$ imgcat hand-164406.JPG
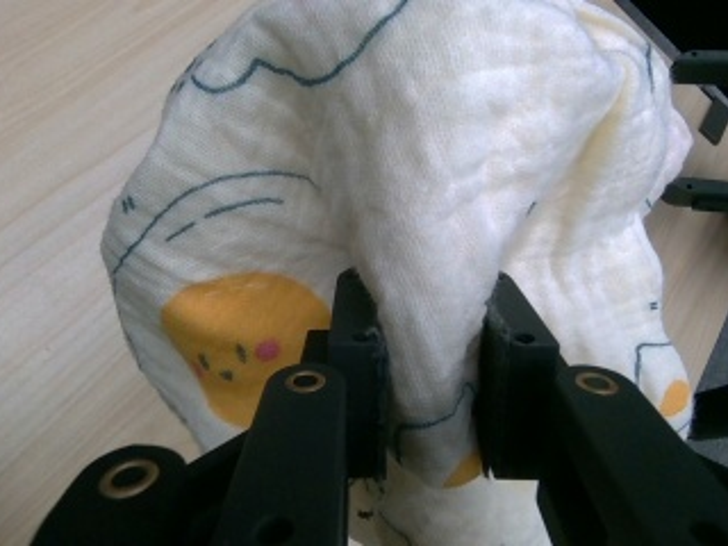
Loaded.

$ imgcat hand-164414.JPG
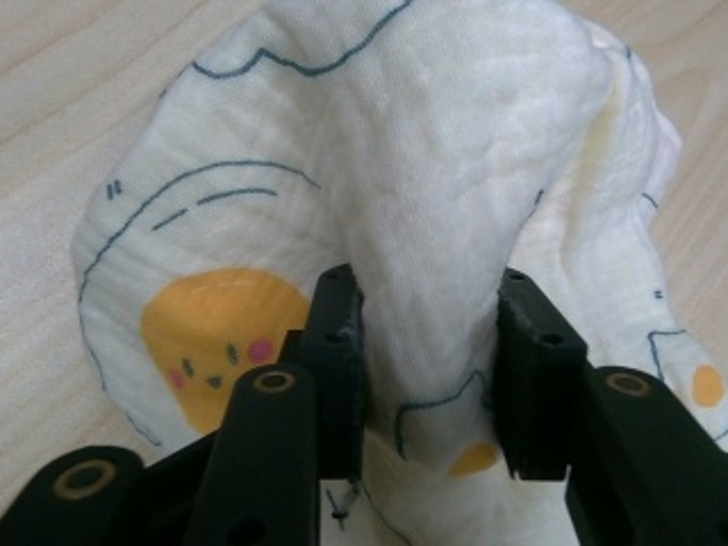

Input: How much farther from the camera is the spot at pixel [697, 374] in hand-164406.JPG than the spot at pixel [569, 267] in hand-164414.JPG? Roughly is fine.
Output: 9 in
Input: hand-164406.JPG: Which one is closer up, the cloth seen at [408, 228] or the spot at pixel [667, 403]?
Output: The cloth seen at [408, 228]
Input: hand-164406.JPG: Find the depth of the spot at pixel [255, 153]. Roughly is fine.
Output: 4 in
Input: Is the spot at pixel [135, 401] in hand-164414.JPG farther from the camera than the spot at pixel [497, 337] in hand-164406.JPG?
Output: Yes
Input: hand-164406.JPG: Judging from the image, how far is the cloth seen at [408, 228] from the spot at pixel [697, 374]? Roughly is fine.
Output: 14 in
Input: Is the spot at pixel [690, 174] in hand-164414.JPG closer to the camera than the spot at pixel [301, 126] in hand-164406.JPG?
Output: No
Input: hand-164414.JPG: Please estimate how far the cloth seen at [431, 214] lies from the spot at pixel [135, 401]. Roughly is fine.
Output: 3 in
